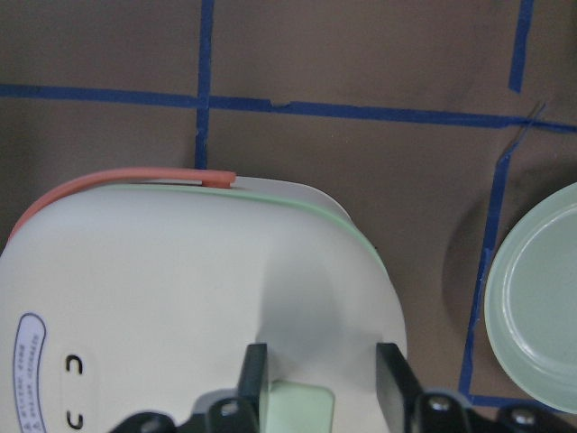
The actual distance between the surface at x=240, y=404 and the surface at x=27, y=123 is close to 34 cm.
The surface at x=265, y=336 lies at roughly 18 cm from the camera.
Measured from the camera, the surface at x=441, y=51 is 32 cm away.
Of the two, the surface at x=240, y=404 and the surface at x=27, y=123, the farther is the surface at x=27, y=123.
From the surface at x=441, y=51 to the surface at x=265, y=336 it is 26 cm.
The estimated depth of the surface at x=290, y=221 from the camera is 18 cm.
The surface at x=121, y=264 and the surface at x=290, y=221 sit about 7 cm from each other.
